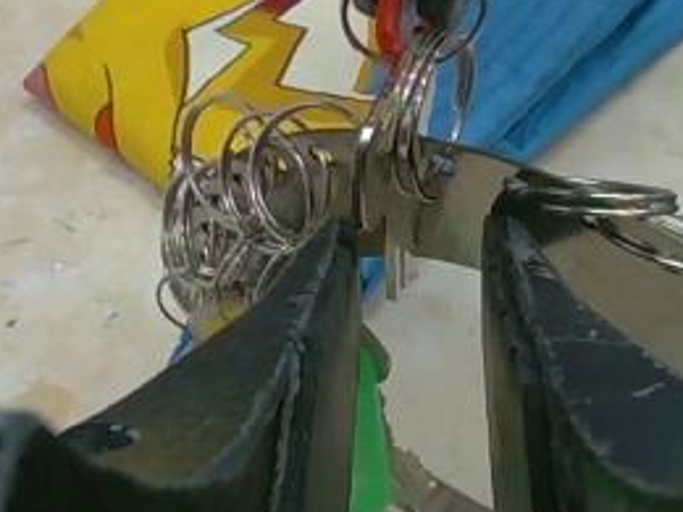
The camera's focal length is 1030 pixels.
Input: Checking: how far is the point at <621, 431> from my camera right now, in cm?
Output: About 7.8cm from the camera.
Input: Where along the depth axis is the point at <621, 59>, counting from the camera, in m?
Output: The camera is 0.383m from the point at <621, 59>.
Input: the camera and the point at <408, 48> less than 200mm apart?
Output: yep
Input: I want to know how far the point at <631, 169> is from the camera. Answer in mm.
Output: 363mm.
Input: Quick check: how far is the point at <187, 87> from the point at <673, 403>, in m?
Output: I'd say 0.321m.
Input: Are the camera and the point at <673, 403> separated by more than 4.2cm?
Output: yep
